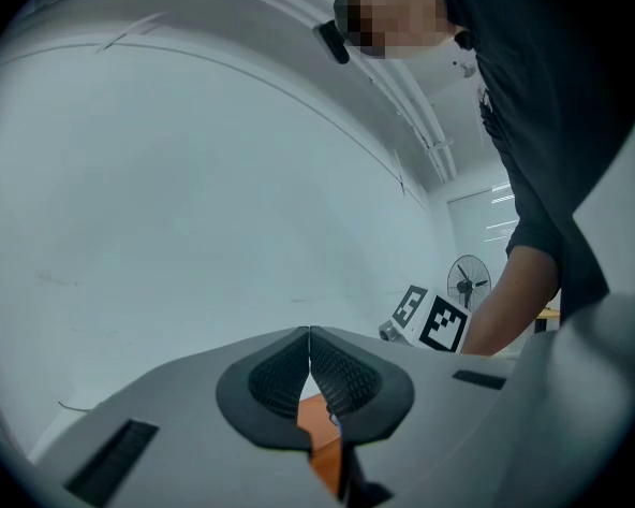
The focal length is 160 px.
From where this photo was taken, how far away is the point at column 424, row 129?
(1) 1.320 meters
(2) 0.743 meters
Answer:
(1) 1.320 meters
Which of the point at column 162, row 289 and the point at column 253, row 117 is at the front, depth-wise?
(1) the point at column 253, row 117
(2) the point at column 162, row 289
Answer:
(2) the point at column 162, row 289
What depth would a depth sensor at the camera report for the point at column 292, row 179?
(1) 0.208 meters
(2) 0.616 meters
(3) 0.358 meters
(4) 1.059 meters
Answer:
(2) 0.616 meters
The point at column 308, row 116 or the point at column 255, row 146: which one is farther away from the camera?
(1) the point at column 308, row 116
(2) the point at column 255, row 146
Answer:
(1) the point at column 308, row 116
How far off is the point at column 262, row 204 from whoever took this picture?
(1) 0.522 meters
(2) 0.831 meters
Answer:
(1) 0.522 meters
